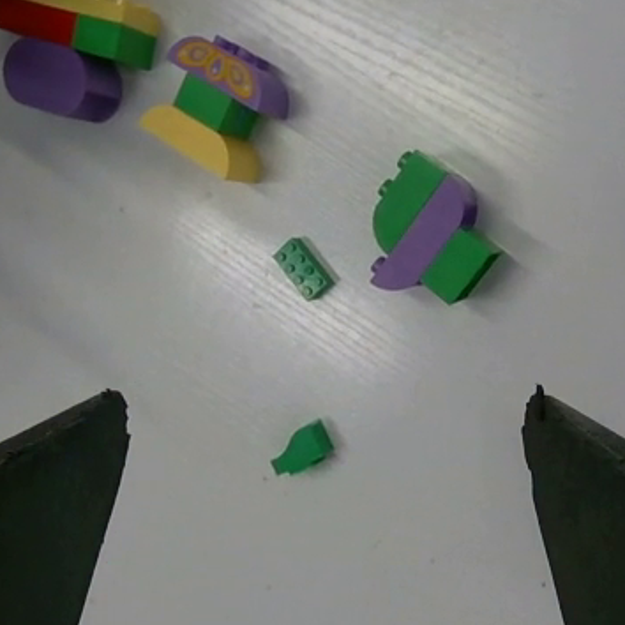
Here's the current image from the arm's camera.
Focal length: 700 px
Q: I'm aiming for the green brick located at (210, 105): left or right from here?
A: left
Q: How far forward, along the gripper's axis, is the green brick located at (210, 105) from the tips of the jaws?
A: 23.3 centimeters
